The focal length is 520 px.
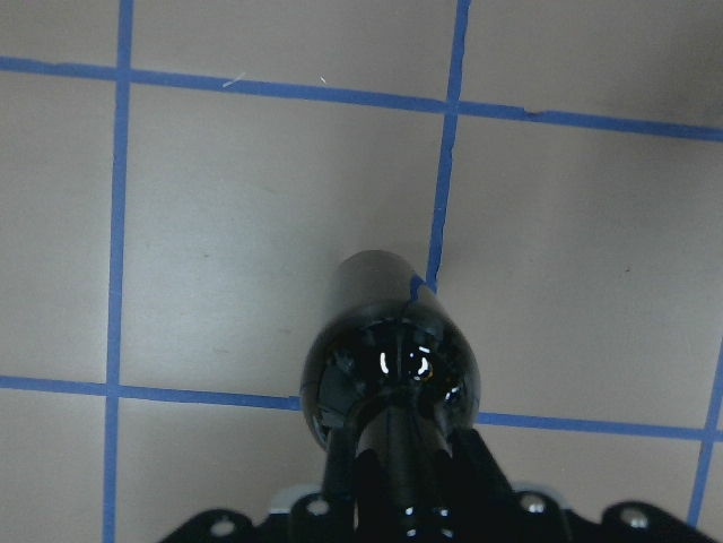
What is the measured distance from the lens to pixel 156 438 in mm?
418

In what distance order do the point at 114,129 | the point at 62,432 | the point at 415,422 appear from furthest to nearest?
1. the point at 62,432
2. the point at 114,129
3. the point at 415,422

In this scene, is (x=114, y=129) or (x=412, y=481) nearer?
(x=412, y=481)

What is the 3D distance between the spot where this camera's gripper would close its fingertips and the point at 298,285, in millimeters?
256

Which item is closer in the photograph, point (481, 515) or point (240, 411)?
point (481, 515)

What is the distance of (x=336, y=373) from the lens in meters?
0.194

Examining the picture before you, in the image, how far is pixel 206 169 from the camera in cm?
39.0

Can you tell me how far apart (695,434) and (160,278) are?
450mm

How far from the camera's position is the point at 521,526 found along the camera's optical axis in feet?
0.347

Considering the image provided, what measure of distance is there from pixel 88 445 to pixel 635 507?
1.398 feet

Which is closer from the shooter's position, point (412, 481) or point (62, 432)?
point (412, 481)

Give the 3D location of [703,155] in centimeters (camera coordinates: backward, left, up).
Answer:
(-39.9, -25.8, 8.8)

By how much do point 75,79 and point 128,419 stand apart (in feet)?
0.854

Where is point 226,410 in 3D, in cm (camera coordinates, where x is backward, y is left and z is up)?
(-41.7, 11.2, -11.1)

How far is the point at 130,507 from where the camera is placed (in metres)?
0.426

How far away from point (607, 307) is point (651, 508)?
0.332 meters

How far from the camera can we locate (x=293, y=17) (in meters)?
0.376

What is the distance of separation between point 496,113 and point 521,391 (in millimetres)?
219

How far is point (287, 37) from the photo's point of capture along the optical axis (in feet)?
1.240

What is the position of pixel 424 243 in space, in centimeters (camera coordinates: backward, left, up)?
(-40.2, -4.4, 2.0)

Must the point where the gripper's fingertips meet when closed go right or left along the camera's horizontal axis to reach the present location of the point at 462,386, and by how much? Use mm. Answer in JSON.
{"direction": "right", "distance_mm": 24}

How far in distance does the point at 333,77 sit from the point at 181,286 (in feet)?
0.640

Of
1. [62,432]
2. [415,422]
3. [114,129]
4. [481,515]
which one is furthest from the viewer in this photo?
[62,432]

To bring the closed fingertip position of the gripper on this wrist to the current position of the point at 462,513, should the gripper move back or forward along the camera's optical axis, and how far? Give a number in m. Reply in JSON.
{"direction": "back", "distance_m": 0.039}

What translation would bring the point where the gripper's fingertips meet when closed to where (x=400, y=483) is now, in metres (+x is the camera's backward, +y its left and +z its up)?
(0.032, 0.003, 0.006)

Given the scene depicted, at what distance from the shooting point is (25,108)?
38.0 cm

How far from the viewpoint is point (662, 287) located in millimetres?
412
